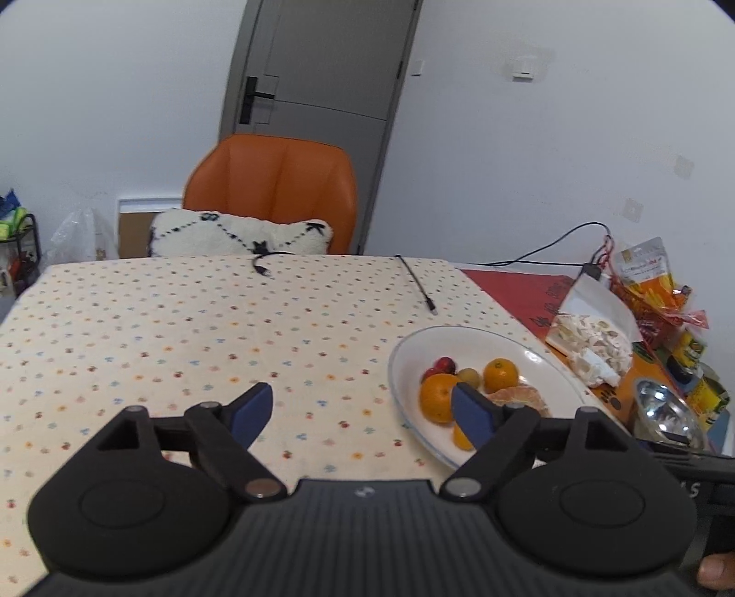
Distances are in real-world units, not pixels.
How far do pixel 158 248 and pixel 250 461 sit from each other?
0.831m

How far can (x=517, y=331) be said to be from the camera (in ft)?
1.536

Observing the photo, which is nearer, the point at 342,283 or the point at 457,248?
the point at 342,283

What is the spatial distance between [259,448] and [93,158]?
169.6cm

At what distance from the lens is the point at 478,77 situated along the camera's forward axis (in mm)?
1096

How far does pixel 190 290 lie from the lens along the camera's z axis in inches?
15.36

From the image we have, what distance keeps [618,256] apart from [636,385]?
1.711ft

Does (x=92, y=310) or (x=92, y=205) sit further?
(x=92, y=205)

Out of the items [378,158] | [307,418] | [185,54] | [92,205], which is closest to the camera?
[307,418]

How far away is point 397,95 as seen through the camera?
1597 mm

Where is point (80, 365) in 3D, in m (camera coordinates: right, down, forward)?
(-0.266, 0.056, 0.235)

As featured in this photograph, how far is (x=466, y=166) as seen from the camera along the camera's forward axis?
48.76 inches

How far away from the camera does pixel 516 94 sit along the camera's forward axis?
0.956 meters

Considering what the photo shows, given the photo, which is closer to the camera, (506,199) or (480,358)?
(480,358)

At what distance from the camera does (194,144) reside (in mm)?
1339

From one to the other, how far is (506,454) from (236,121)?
1699 mm

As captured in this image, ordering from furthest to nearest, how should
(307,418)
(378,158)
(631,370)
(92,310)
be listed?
1. (378,158)
2. (631,370)
3. (92,310)
4. (307,418)

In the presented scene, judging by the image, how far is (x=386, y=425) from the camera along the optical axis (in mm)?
277

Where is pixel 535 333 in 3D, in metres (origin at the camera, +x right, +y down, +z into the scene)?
(0.269, 0.042, 0.488)

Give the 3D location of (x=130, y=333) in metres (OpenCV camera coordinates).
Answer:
(-0.242, 0.028, 0.294)

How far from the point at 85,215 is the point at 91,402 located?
1391 mm

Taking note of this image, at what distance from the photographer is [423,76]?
4.613ft

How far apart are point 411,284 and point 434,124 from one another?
46.63 inches
